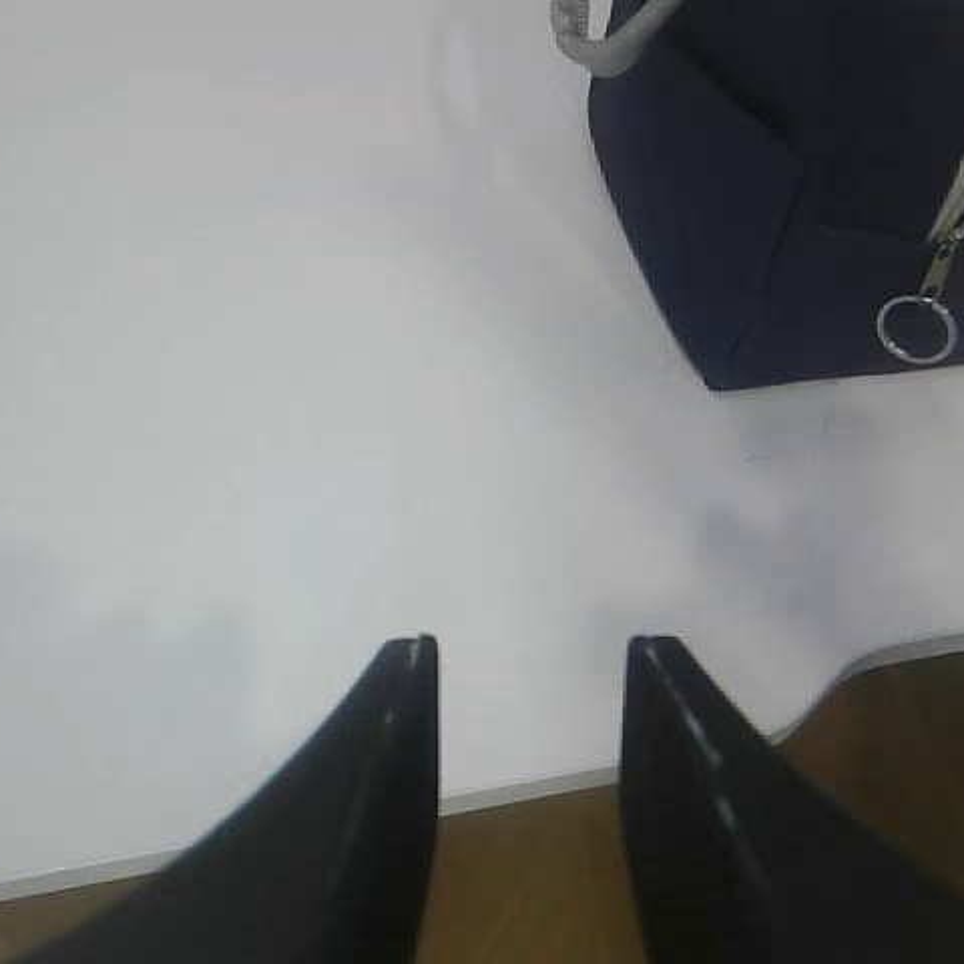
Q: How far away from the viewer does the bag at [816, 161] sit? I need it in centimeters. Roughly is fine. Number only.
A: 34
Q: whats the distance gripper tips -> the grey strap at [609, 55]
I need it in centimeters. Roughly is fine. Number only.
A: 33
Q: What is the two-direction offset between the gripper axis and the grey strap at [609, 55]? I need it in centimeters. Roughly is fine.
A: right by 3, then up by 8
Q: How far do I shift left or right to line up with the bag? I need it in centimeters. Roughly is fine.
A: right by 10
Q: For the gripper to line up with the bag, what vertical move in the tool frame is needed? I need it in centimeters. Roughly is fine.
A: up by 4
